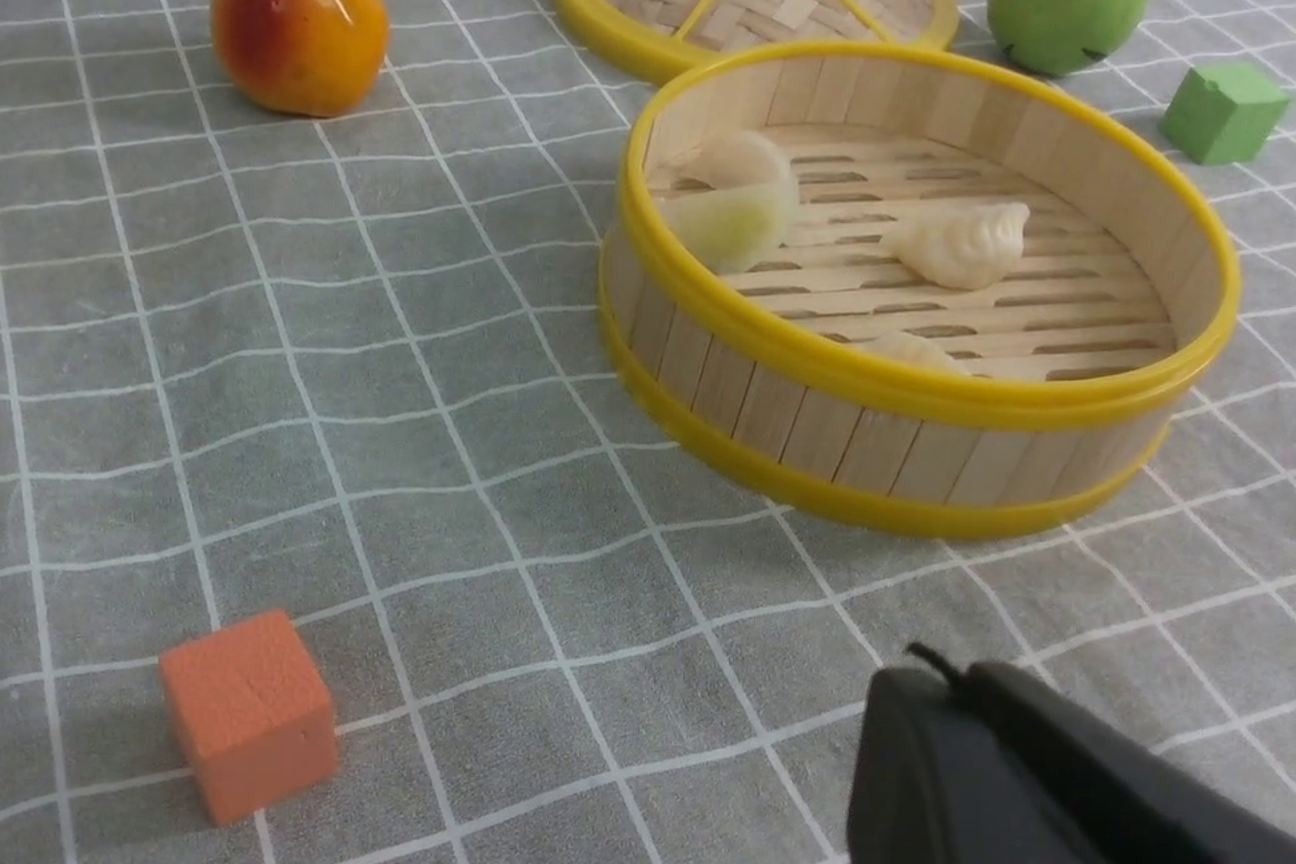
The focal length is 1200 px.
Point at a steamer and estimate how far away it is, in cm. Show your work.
Location: (817, 426)
Endpoints: (616, 219), (1211, 364)
Size in the image = sqrt((1211 - 616)**2 + (364 - 219)**2) = 612 px
Physical size ~ 20.1 cm
Depth = focal length * physical size / size in the image = 1200 * 20.1 / 612 = 39.4 cm
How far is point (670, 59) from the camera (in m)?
0.606
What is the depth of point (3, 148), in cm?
54.1
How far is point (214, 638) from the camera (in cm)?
32.0
